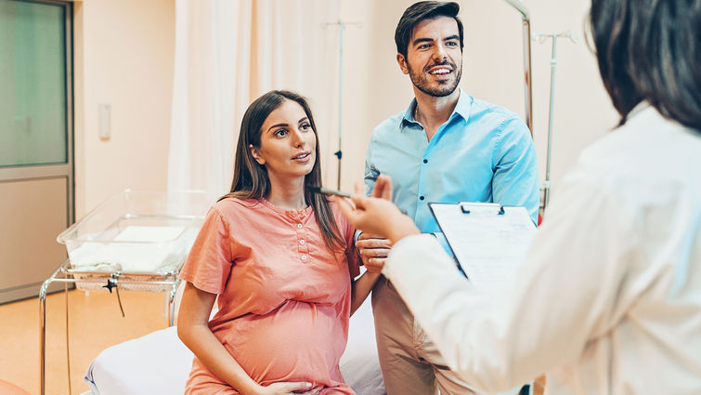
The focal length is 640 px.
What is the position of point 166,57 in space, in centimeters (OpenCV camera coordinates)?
(-127, -97, 440)

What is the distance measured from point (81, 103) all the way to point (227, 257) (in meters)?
2.95

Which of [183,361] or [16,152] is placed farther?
[16,152]

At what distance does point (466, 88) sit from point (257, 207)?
2.13m

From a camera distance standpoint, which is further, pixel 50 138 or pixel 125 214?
pixel 50 138

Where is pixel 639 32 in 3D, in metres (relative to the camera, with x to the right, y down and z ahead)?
(0.32, -0.18, 0.70)

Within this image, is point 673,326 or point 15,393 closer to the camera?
point 673,326

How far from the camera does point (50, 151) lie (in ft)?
13.4

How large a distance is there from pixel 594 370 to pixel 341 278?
988 millimetres

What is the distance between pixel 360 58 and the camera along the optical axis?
13.8 feet

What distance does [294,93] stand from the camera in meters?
1.81

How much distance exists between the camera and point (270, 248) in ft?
5.34

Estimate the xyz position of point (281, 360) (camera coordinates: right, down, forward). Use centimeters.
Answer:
(-17, 40, 158)

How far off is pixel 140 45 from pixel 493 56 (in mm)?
2346

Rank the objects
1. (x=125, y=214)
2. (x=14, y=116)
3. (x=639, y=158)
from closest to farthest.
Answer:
(x=639, y=158), (x=125, y=214), (x=14, y=116)

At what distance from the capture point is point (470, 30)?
349 cm

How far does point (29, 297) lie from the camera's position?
13.4 ft

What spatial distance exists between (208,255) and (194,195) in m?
1.55

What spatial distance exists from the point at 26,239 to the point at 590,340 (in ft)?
13.2

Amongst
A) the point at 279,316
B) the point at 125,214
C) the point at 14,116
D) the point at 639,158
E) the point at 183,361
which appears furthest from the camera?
the point at 14,116

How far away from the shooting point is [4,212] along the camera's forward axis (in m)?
3.91

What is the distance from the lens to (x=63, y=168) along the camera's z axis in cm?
411

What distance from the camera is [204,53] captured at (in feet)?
9.86
